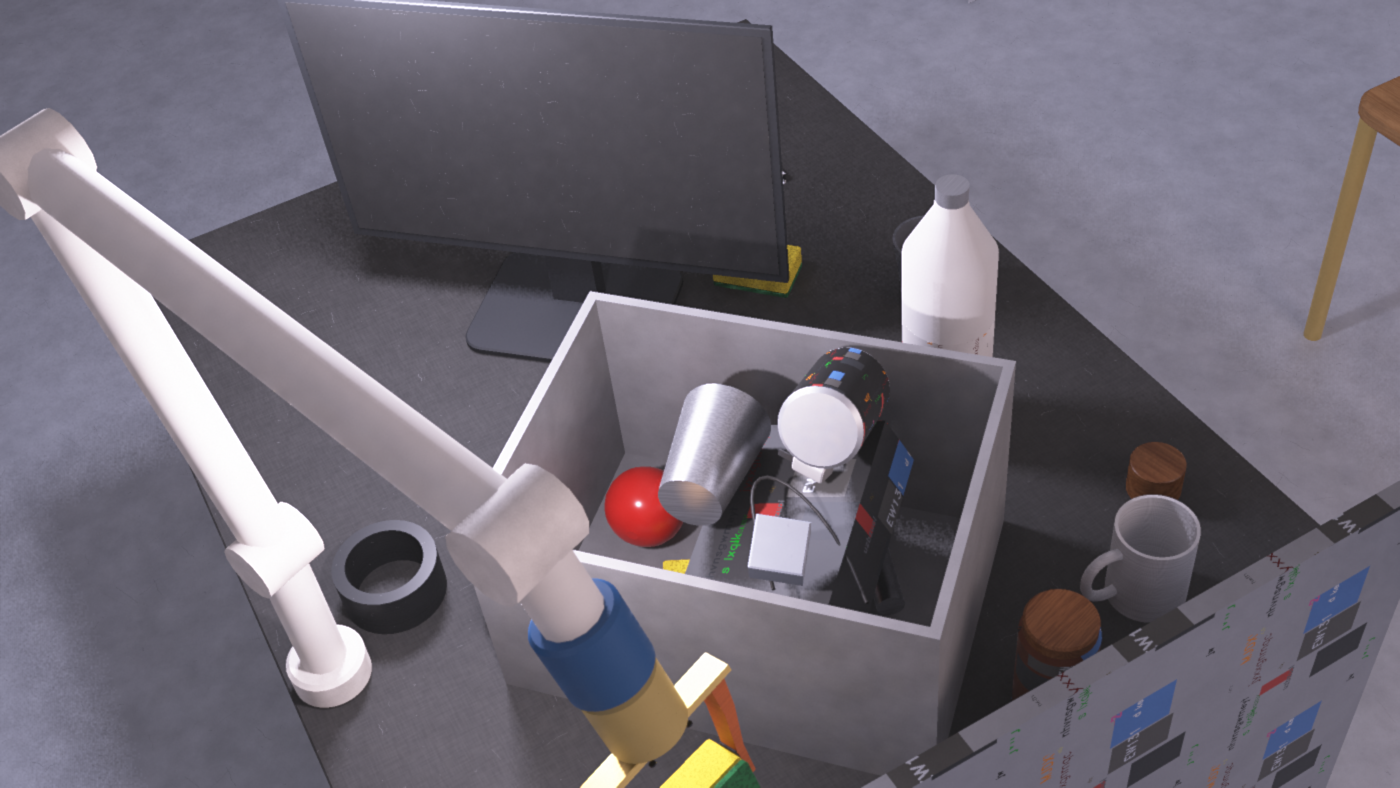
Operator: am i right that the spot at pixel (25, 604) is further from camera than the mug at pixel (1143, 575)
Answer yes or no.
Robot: yes
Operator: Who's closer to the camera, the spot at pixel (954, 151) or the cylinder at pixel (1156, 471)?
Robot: the cylinder at pixel (1156, 471)
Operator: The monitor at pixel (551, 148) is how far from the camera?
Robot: 1.59 m
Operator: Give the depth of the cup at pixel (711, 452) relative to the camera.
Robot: 1.34 m
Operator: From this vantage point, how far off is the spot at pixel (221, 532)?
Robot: 1.59 m
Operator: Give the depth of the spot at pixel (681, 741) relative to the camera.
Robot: 1.37 m
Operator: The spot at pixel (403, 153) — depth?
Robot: 1.65 m
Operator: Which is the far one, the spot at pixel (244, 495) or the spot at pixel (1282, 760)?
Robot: the spot at pixel (1282, 760)
